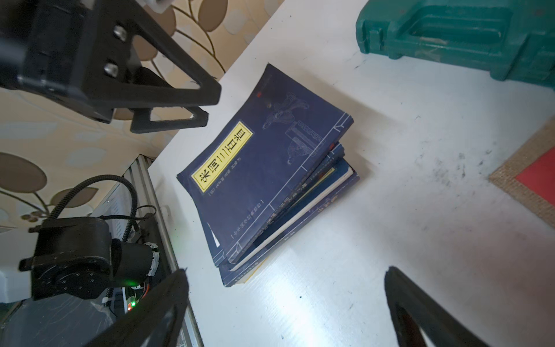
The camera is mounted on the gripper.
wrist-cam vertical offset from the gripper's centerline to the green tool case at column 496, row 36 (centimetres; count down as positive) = -11.3
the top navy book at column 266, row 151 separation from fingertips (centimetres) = 14.8
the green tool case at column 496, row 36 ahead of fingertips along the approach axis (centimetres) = 17.1
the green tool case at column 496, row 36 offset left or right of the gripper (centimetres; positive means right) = +21.5
